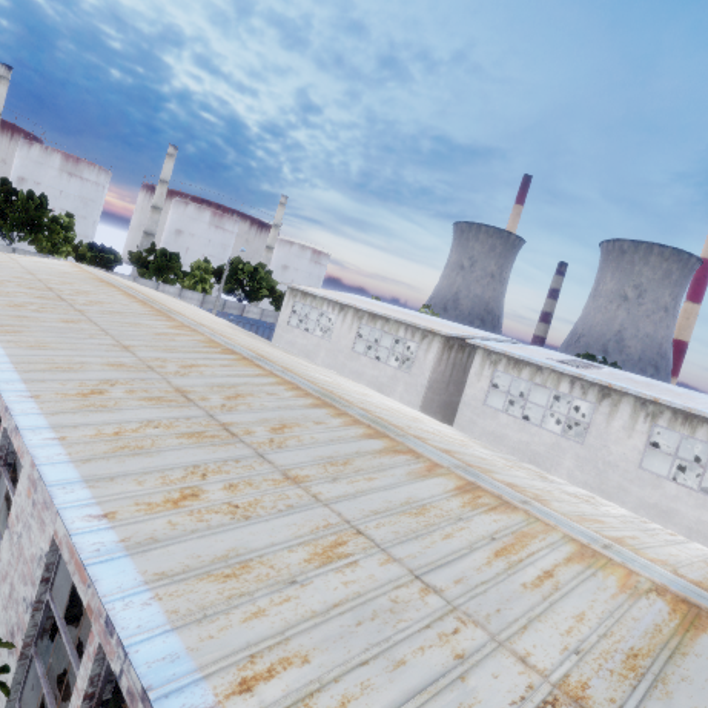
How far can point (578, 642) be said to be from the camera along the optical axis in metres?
5.31

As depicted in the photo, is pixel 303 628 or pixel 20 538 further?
pixel 20 538

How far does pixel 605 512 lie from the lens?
36.8 feet

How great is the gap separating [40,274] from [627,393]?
26.6m

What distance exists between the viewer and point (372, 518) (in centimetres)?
695

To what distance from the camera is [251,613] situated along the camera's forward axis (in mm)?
4772

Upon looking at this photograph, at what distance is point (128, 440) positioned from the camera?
305 inches

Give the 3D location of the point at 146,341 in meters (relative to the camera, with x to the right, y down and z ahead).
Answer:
(-5.82, -0.36, 13.92)

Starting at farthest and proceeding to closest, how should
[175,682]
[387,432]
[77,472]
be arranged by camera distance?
[387,432] > [77,472] > [175,682]

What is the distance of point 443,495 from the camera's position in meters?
8.15

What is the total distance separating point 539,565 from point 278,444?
4520 mm

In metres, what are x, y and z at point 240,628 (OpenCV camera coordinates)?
(-1.02, 2.46, 4.57)

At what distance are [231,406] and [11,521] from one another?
3.94 m

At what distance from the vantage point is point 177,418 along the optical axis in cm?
898

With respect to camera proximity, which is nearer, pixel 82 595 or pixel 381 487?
pixel 82 595

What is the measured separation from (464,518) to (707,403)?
21.4 meters

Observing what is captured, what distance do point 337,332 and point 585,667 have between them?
31654 mm

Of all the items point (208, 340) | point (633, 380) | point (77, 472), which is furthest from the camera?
point (633, 380)

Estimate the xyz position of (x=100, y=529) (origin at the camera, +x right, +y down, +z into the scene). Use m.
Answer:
(-2.76, 1.91, 5.52)

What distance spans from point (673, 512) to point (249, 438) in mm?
19719

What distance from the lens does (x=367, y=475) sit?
8293mm

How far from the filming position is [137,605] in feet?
15.0

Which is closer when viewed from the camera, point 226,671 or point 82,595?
point 226,671
